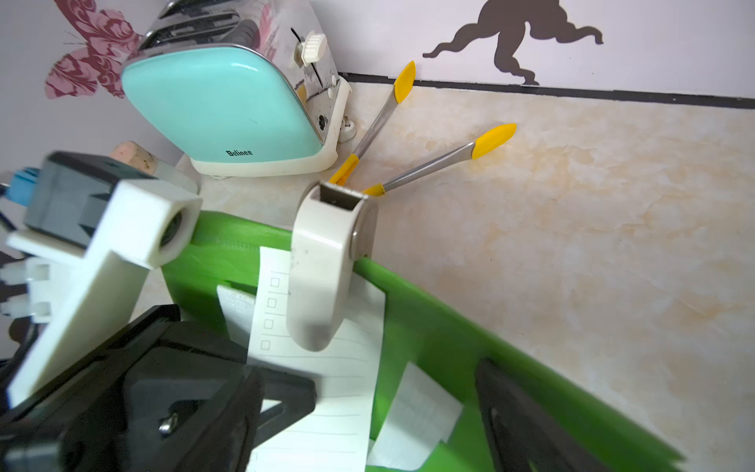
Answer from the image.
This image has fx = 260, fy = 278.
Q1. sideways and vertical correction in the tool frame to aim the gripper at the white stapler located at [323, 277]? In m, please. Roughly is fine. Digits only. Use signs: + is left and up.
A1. [0.02, 0.02]

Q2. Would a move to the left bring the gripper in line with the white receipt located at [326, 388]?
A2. yep

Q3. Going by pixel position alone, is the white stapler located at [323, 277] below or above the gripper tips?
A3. above

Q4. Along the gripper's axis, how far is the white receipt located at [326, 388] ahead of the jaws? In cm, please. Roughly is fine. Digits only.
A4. 3

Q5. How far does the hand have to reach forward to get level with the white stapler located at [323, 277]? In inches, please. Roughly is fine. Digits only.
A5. 1

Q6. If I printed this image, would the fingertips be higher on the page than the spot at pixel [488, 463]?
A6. yep

